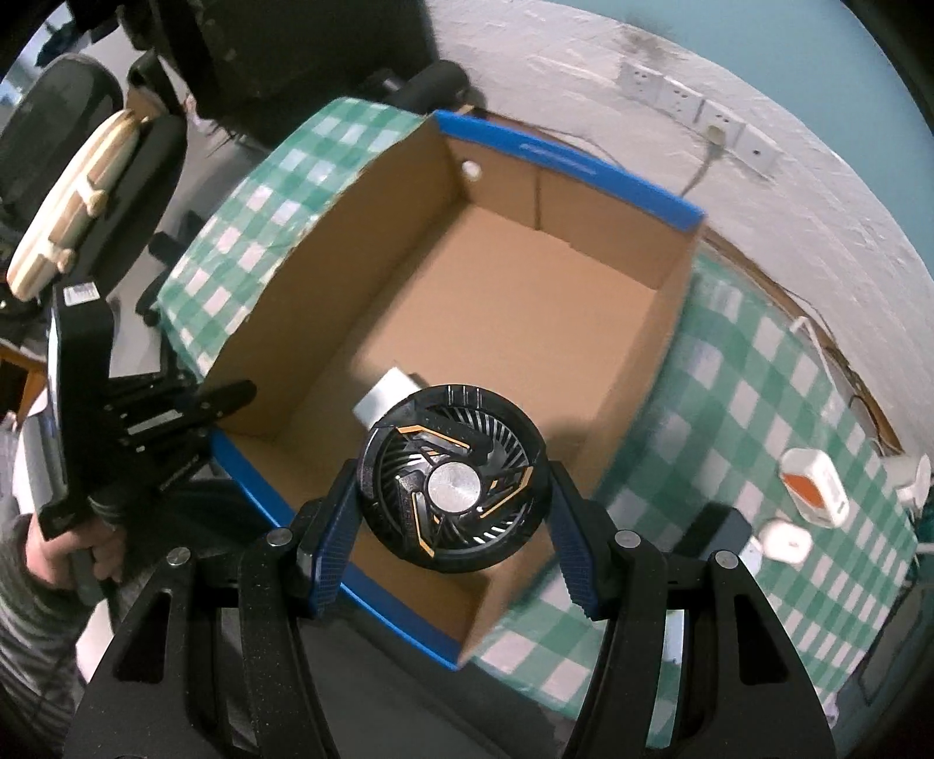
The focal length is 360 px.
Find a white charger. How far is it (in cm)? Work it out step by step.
Pixel: (386, 392)
Edges: (355, 417), (408, 376)
Apparent size = √((408 − 355)² + (417 − 376)²) = 67 px
Real size ≈ 5.2 cm
Depth = focal length × real size ÷ apparent size = 360 × 5.2 ÷ 67 = 27.9 cm
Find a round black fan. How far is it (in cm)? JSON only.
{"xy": [453, 479], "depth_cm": 9.7}
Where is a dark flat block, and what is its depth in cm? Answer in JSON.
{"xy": [721, 529], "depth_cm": 19.4}
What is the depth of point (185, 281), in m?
0.382
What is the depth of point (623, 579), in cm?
6.2
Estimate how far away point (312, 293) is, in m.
0.252
